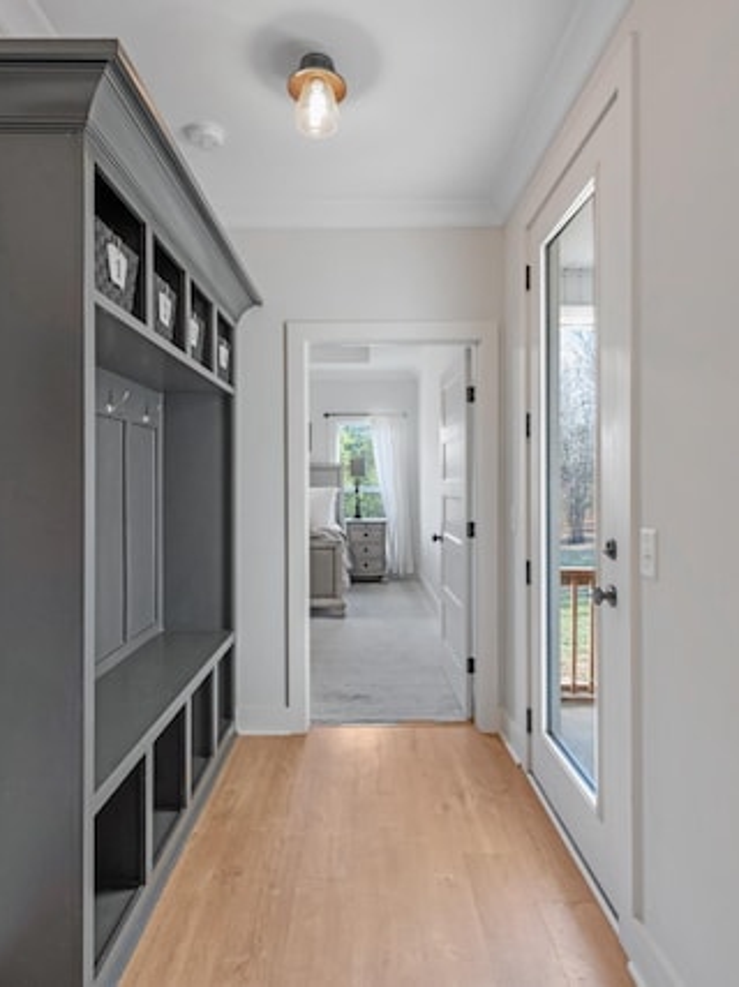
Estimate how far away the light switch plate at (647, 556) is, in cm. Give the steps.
Edges: (648, 526), (648, 579)
True size ≈ 12.8 cm
Size in pixels = 579 - 526 = 53 px
Focal length ≈ 690 px
Depth = focal length × true size / size in pixels = 690 × 12.8 / 53 = 166.6 cm
